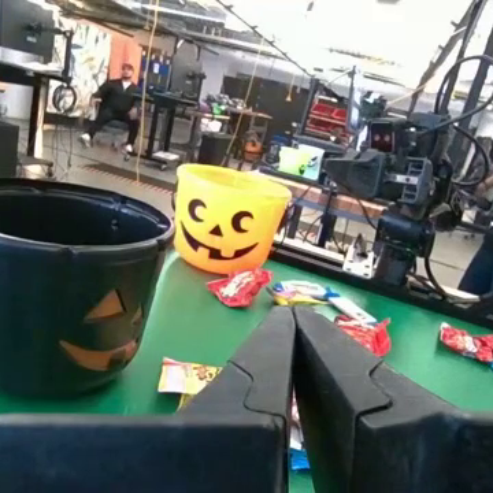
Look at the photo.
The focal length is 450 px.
<question>How much approach distance remains between the fingertips and the black bucket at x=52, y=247 (inches)? Roughly is fine. Number only.</question>
<answer>6</answer>
<question>How far do I shift left or right to line up with the black bucket (inches)? Roughly is fine. Number only. Use signs: + is right.</question>
<answer>-5</answer>
